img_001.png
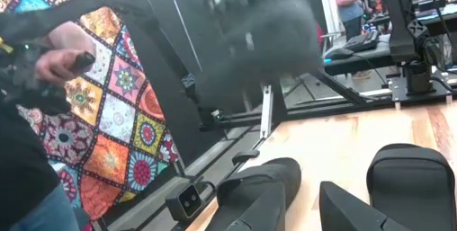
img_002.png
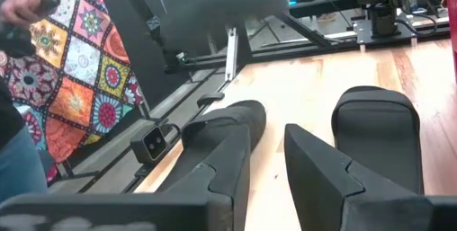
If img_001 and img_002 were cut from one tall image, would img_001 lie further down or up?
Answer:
Up
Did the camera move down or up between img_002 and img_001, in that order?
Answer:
Up
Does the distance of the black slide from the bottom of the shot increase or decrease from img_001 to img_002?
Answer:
Increase
